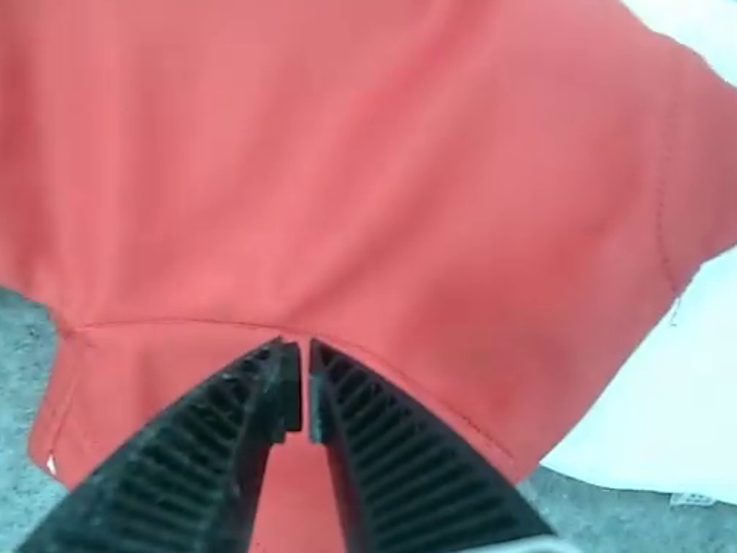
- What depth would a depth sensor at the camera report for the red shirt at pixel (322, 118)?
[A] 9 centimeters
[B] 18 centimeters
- B
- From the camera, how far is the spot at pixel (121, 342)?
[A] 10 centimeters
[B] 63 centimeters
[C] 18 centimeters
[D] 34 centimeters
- C
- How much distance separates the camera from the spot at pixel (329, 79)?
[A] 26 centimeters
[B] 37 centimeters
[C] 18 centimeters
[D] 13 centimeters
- C
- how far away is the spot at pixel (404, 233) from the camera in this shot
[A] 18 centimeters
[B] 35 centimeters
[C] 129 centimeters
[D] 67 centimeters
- A
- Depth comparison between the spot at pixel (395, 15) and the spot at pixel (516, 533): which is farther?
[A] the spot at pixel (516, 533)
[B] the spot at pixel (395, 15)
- B
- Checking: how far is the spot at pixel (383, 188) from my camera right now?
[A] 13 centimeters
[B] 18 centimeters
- B
